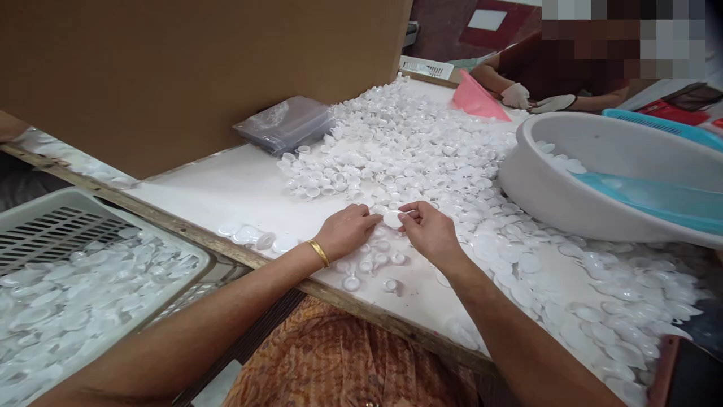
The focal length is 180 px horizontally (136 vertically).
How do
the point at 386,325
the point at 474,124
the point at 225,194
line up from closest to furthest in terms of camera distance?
1. the point at 386,325
2. the point at 225,194
3. the point at 474,124

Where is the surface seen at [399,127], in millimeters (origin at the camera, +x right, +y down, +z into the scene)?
(118, -291, 530)

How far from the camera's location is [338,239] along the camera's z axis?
0.796 ft

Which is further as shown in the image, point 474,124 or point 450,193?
point 474,124

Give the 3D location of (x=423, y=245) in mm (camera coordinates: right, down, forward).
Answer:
(82, 75, 228)

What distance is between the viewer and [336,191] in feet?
1.274

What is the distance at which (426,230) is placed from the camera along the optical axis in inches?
9.26

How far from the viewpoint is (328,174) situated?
39.8cm

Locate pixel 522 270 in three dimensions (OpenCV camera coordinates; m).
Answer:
(0.288, 0.163, 0.315)

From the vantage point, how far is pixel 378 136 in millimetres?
523

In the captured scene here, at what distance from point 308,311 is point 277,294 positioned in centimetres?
21.5

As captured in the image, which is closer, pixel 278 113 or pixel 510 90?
pixel 278 113

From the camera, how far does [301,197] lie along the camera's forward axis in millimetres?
374

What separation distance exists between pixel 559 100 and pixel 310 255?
1.124 metres

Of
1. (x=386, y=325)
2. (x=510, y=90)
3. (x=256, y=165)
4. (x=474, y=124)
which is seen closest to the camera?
(x=386, y=325)

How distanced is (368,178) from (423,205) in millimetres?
189

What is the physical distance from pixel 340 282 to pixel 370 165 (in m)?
0.315

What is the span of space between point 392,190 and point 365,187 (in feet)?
0.204

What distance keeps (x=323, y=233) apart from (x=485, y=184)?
39.3 cm

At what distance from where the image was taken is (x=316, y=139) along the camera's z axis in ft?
1.574

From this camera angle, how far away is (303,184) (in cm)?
38.2

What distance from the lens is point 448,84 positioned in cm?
82.1
